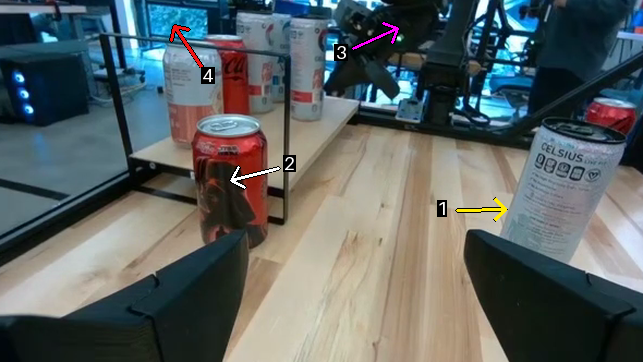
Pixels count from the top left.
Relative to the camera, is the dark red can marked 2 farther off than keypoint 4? Nope
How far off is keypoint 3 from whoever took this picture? Estimated at 485 mm.
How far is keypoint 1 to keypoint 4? approx 3915 mm
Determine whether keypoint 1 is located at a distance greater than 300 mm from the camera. Yep
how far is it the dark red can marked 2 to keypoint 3 Estimated: 336 mm.
